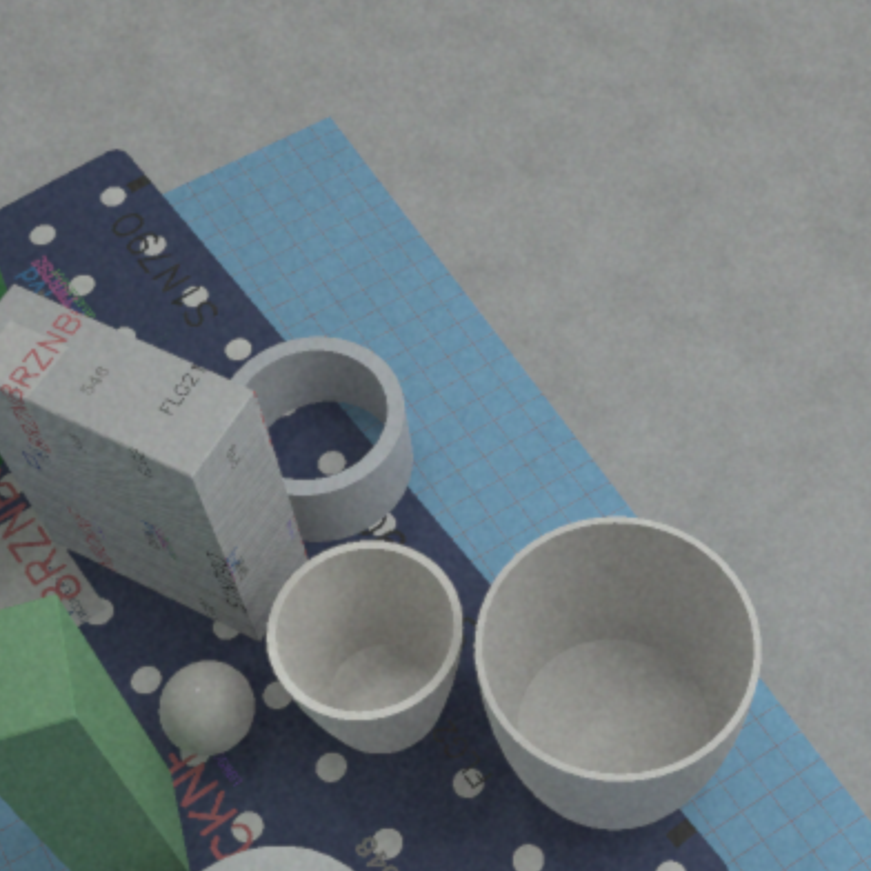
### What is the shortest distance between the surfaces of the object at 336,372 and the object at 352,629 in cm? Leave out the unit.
4.9

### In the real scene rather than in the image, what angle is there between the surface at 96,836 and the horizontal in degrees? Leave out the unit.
90

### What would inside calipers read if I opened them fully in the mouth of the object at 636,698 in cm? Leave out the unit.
11.3

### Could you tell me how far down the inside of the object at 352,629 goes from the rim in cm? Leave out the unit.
7.5

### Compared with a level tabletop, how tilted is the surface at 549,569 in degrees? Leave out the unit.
87

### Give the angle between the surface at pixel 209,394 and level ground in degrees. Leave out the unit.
0

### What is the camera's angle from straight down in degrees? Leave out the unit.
32

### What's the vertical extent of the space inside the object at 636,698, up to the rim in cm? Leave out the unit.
9.7

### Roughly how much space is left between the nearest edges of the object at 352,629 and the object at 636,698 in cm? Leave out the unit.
0.9

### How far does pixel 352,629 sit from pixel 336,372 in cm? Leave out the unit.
14.2

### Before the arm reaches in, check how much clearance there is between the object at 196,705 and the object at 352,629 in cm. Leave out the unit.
2.3

